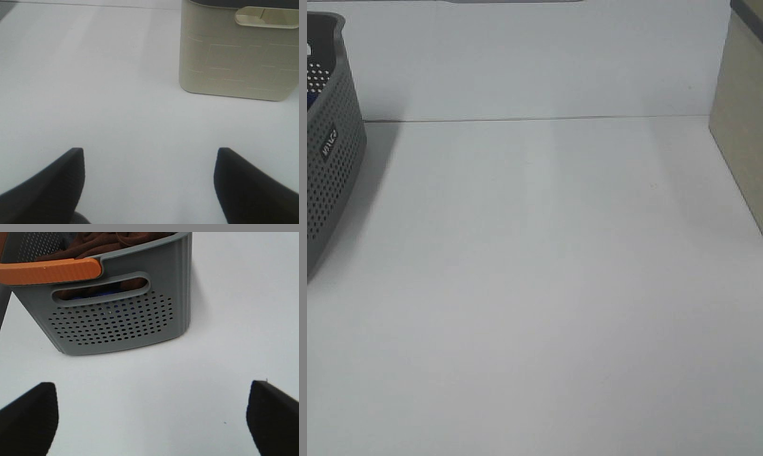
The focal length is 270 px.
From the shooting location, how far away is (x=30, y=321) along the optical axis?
0.52m

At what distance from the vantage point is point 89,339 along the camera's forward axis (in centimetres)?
41.0

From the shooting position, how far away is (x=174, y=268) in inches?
12.92

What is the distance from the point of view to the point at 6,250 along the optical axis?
374mm

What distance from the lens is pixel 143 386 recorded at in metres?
0.41

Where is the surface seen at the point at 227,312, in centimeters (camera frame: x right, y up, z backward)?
(13.6, 5.4, -47.3)

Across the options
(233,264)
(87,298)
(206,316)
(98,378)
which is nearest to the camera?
(87,298)

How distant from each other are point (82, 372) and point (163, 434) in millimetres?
162

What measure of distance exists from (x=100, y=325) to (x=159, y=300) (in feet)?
0.29

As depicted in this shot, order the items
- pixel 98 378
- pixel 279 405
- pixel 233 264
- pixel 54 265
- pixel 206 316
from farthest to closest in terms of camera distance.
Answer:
pixel 233 264, pixel 206 316, pixel 98 378, pixel 54 265, pixel 279 405

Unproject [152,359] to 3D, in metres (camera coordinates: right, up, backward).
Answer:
(0.005, -0.025, -0.435)

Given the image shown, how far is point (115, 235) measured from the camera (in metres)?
0.45

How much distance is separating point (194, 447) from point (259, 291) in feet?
0.99

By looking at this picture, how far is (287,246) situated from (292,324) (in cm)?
21.4

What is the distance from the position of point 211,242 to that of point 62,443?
493 millimetres

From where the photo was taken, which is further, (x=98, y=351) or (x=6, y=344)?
(x=6, y=344)

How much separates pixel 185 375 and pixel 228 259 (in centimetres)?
28.5

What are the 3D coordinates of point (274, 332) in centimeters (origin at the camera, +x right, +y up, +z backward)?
(19.8, 1.8, -43.5)

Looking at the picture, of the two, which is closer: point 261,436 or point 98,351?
point 261,436

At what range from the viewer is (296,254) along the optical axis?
539 millimetres

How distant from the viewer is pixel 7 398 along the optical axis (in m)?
0.43

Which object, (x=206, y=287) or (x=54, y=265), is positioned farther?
(x=206, y=287)

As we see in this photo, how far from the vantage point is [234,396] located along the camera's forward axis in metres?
0.38
